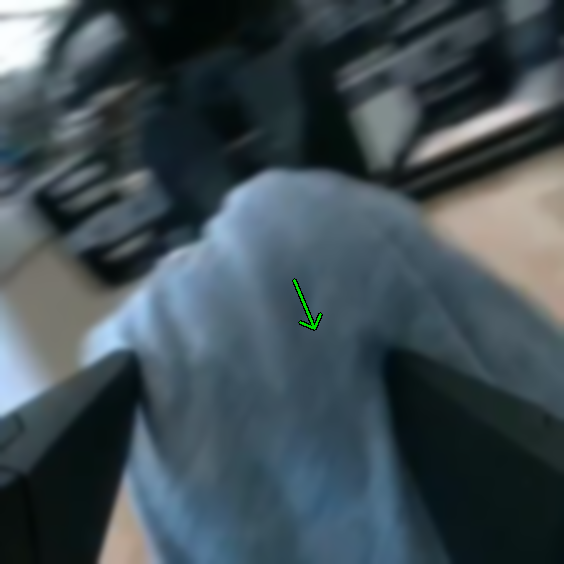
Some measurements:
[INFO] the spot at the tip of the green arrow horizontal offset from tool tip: 0.9 cm to the right
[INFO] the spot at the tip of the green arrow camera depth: 10.4 cm
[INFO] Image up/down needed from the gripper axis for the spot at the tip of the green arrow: up
